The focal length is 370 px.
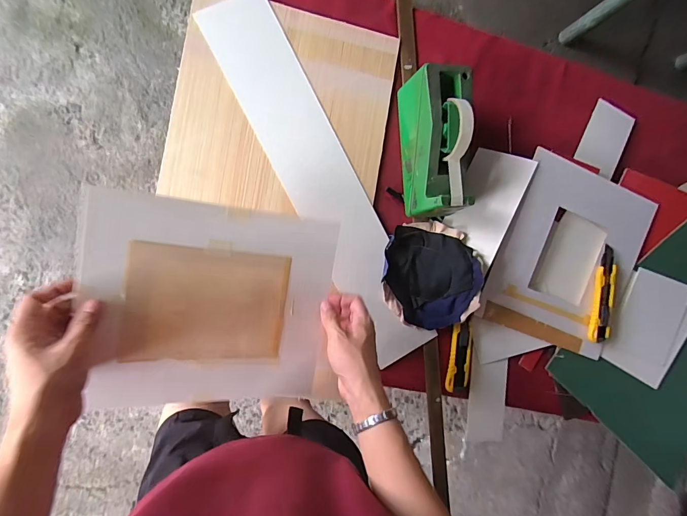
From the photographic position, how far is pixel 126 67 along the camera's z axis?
48.05 inches

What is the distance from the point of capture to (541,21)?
1.45m

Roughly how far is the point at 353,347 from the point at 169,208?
280mm

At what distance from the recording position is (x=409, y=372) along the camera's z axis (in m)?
0.61

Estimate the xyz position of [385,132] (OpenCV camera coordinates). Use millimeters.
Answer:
(67, -199, 595)

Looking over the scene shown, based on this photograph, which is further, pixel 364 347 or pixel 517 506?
pixel 517 506

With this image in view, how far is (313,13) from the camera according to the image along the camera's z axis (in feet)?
1.89

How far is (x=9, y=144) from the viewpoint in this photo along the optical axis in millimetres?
1147

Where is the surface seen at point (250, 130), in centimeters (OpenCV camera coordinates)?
(-13.8, -18.8, 55.4)

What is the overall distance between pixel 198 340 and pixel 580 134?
0.70m

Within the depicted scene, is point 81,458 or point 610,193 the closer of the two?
point 610,193

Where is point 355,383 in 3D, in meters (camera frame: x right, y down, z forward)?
(0.014, 0.140, 0.421)

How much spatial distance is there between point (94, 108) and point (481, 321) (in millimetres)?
1309

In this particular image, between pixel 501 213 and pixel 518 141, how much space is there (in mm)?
138

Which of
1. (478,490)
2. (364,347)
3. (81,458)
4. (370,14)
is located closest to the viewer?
(364,347)

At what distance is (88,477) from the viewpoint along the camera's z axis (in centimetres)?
119.6

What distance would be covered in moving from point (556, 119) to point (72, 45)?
4.604 ft

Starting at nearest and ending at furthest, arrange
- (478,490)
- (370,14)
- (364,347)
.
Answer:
(364,347) < (370,14) < (478,490)

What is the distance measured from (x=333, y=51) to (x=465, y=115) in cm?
23.5

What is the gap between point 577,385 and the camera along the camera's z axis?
1088 mm

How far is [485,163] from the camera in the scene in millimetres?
614

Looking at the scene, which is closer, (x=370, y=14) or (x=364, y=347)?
(x=364, y=347)

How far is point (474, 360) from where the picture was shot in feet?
2.02
